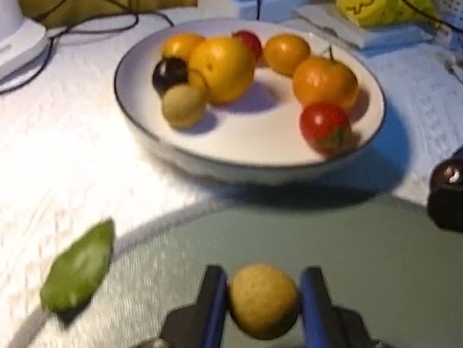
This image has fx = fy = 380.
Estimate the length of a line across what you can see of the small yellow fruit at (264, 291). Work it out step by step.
Actual span ≈ 2.4 cm
Endpoints: (264, 264), (264, 339)
Span in the image = 339 - 264 = 75 px
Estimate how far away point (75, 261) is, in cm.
15.8
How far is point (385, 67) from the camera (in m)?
0.33
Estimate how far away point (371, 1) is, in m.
0.33
